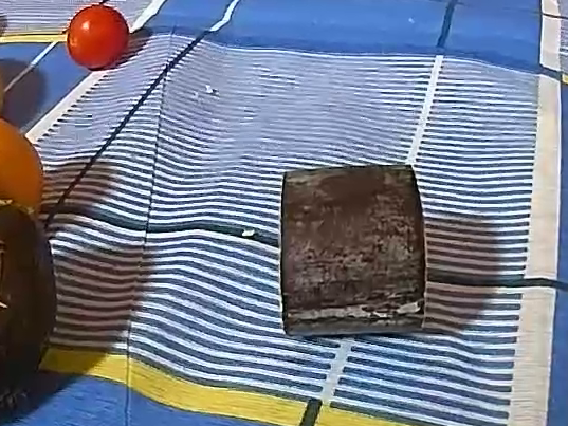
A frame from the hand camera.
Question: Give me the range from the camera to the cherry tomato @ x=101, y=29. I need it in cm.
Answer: around 22.0 centimetres

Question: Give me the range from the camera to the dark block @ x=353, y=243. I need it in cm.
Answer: around 11.9 centimetres

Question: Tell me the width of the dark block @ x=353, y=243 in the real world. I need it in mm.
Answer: around 26 millimetres

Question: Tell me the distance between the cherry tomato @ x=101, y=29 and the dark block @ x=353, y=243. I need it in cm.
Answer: around 17.1 centimetres

